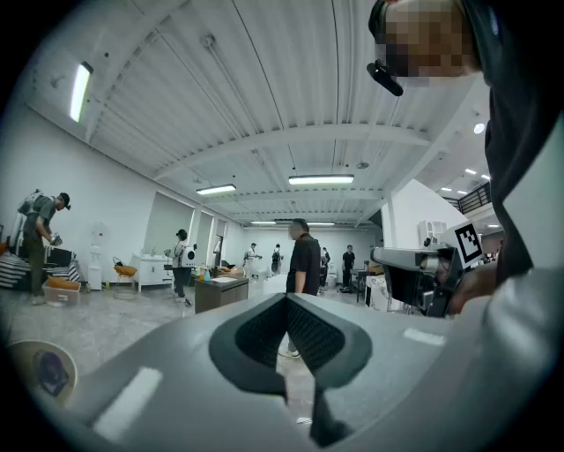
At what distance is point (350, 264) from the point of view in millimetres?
4537

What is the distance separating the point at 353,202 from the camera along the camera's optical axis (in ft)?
12.326

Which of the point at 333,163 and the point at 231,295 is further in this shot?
the point at 333,163

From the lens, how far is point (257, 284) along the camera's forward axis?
16.197 feet

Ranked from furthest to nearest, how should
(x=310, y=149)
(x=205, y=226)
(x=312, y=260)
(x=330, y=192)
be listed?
(x=205, y=226)
(x=330, y=192)
(x=310, y=149)
(x=312, y=260)

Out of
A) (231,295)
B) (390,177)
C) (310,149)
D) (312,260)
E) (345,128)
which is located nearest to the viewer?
(312,260)

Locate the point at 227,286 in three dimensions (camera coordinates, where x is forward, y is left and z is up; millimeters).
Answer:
(1635, 753, -791)

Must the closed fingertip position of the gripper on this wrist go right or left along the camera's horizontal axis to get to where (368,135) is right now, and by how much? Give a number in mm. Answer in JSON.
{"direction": "right", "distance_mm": 1077}

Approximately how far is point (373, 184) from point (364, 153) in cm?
122.4

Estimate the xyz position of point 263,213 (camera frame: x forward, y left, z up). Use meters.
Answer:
(5.462, 0.817, 0.614)

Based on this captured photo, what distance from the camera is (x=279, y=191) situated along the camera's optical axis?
3532mm

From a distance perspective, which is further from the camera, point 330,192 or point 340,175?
point 330,192

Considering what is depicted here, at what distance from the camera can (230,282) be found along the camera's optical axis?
5.755 feet

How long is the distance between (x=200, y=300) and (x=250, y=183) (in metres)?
2.725

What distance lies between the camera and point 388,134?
121.9 centimetres

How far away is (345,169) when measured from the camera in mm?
2345

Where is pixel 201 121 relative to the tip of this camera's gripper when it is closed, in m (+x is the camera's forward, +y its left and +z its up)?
(1.295, 1.174, 1.567)

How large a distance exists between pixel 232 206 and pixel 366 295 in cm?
507.7

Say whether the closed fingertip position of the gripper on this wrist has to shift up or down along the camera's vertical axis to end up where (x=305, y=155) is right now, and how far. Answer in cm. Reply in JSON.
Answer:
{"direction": "up", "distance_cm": 131.0}

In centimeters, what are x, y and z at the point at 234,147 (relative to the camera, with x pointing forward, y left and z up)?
(179.3, 74.7, 122.9)

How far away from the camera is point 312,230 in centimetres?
605.8

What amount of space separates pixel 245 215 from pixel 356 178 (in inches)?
173.68

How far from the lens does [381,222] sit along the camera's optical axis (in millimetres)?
4099

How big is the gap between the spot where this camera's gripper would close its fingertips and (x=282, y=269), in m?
5.728

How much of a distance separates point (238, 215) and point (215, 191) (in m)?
2.739

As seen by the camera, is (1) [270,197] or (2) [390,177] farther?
(1) [270,197]

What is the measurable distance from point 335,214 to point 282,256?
2.748 m
